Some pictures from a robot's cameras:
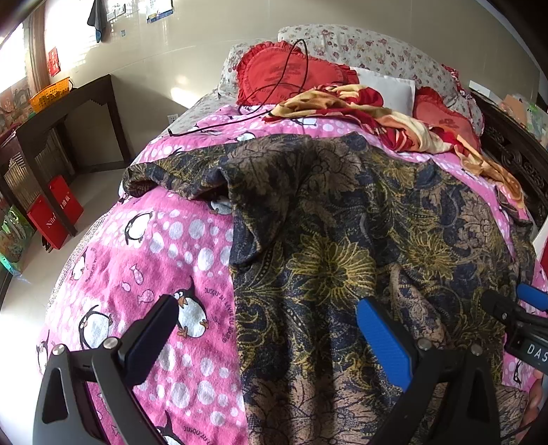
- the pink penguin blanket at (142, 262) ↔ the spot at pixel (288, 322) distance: 16.0 cm
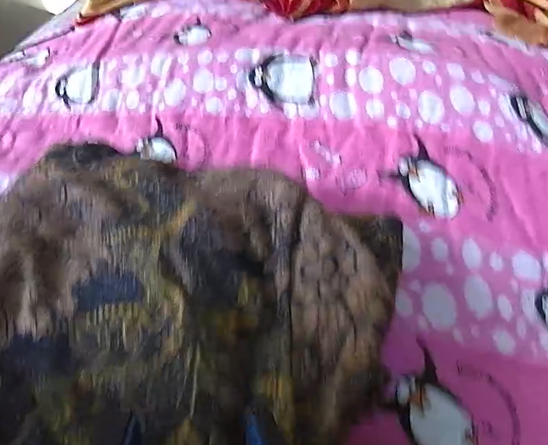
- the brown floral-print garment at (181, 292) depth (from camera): 16.4 cm
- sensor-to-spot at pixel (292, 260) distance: 17.5 cm
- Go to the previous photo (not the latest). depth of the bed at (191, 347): 15.6 cm
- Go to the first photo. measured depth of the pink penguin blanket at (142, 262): 19.4 cm
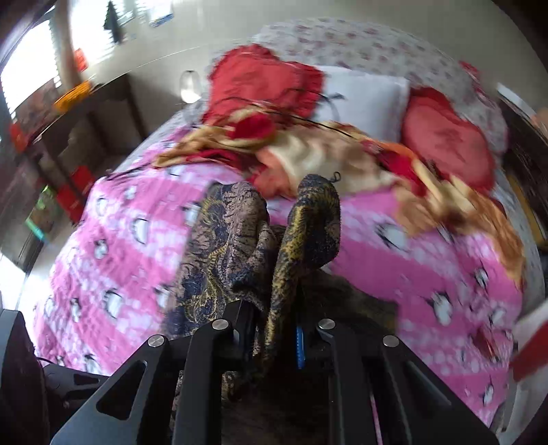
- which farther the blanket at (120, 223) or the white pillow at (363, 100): The white pillow
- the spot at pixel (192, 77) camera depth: 100.0 cm
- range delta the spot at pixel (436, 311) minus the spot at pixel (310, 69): -31.4 cm
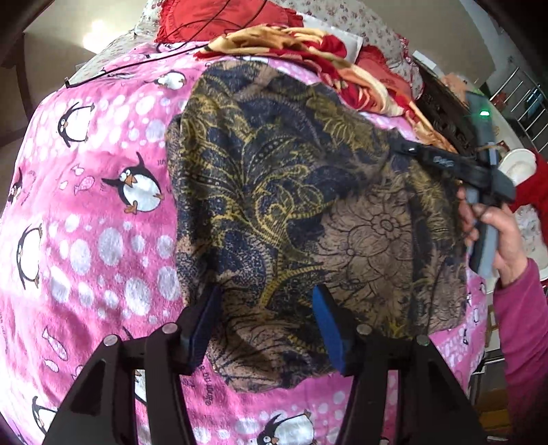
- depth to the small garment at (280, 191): 13.9 cm
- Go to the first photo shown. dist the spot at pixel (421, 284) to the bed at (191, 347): 25.0 cm
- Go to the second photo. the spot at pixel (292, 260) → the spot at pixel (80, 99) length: 27.8 cm
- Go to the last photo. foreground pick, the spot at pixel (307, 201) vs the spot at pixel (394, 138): The spot at pixel (307, 201)
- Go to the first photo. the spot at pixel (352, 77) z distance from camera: 61.1 cm
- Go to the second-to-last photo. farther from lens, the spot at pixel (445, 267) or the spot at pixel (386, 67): The spot at pixel (386, 67)
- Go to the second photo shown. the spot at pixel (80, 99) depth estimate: 34.7 cm
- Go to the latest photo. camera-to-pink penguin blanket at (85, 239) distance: 10.0 cm
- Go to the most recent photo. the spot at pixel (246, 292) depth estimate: 12.2 cm
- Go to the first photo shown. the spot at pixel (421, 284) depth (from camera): 19.9 cm
